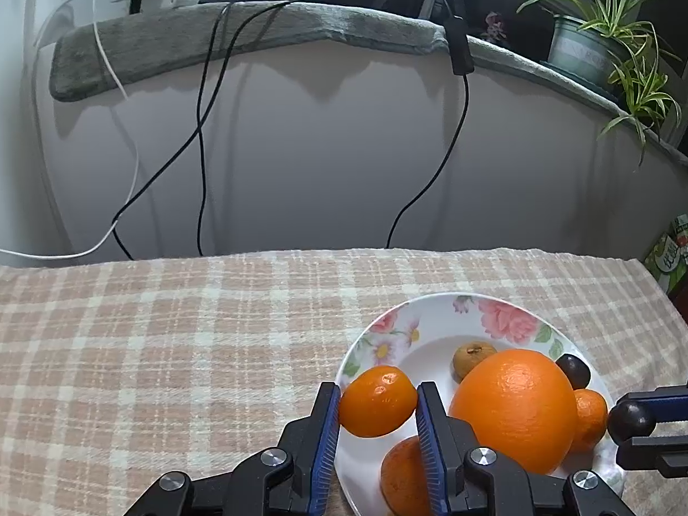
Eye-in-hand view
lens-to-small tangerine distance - 4 inches.
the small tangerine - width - 1 inch.
